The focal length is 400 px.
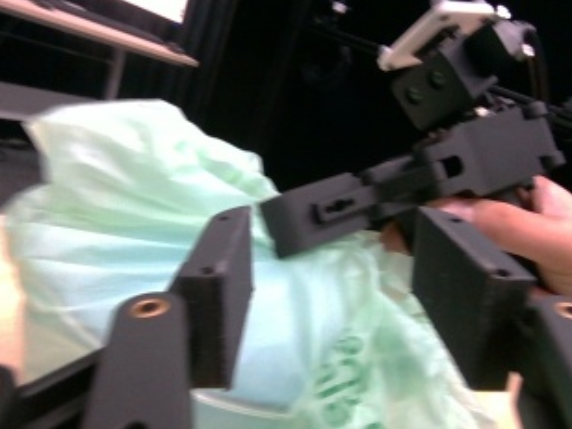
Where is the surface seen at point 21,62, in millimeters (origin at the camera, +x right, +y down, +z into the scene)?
(-1283, -739, 1978)

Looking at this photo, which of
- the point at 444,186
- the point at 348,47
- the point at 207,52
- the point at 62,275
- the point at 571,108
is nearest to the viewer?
the point at 62,275

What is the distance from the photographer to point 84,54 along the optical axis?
2.140 m

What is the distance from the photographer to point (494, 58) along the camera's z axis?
0.586 ft

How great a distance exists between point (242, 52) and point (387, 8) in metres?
0.588

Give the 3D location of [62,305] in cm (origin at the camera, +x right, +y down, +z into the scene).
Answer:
(-6.2, 2.5, 11.3)

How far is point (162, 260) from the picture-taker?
0.458ft

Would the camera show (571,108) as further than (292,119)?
No

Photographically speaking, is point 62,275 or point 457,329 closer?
point 457,329

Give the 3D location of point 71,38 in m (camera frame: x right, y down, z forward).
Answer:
(-1.092, -0.900, 2.070)

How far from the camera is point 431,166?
0.503 feet

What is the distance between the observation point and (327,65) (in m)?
1.562

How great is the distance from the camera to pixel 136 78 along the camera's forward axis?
238.8 centimetres

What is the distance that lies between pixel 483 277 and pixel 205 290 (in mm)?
49

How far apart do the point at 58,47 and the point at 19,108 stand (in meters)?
0.473

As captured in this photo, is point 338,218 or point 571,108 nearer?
point 338,218

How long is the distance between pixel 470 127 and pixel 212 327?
13.1 centimetres

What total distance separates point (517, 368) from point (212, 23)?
8.604ft

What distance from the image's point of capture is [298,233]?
154 mm

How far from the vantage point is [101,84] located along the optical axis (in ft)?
7.440

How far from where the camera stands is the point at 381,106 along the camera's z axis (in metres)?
1.444

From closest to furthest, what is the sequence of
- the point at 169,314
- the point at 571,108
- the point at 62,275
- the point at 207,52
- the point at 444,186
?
the point at 169,314 < the point at 62,275 < the point at 444,186 < the point at 571,108 < the point at 207,52

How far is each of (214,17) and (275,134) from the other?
1122 millimetres
